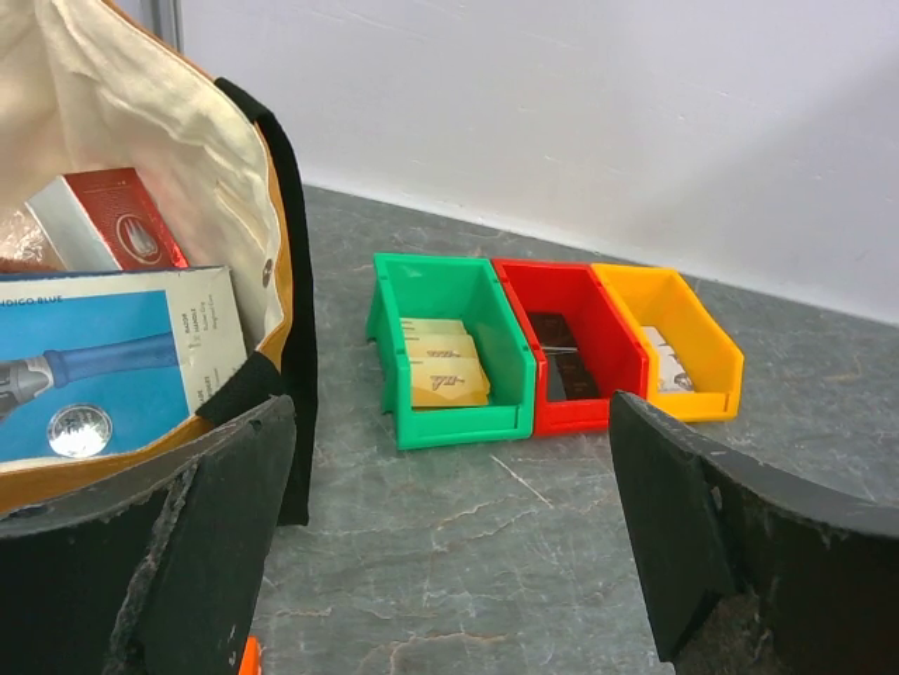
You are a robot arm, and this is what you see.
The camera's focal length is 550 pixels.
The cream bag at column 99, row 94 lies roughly 29.8 cm from the fingertips.
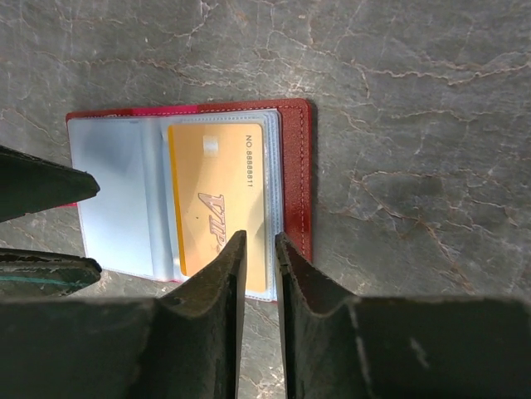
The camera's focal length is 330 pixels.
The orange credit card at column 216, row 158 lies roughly 4.5 cm from the fingertips.
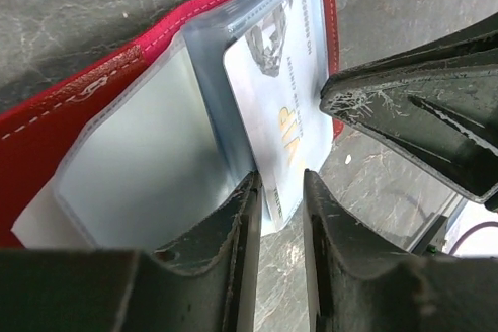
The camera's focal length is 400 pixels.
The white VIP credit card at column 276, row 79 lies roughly 3.9 cm from the fingertips.
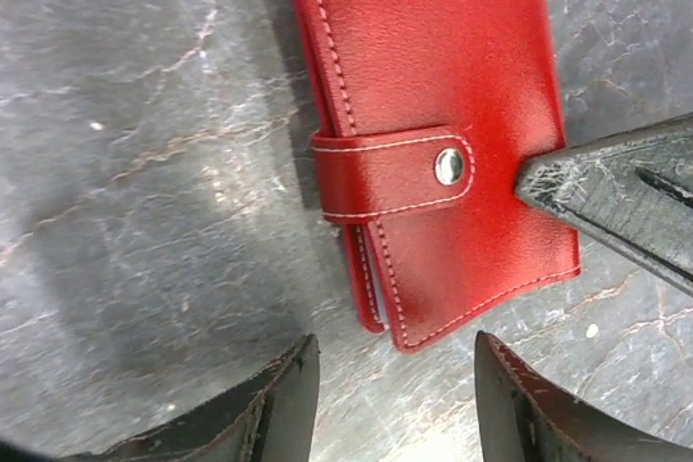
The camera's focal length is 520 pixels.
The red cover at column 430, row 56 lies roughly 8.0 cm from the fingertips.
